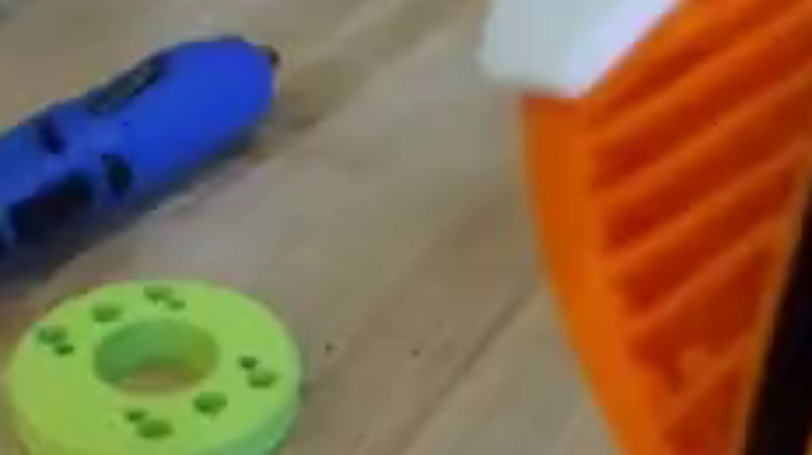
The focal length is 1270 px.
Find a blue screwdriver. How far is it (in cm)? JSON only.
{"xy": [47, 187], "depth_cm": 44.9}
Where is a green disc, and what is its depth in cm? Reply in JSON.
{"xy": [159, 383], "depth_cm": 41.3}
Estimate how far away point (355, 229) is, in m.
0.508
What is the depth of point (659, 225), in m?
0.156
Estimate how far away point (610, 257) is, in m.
0.154
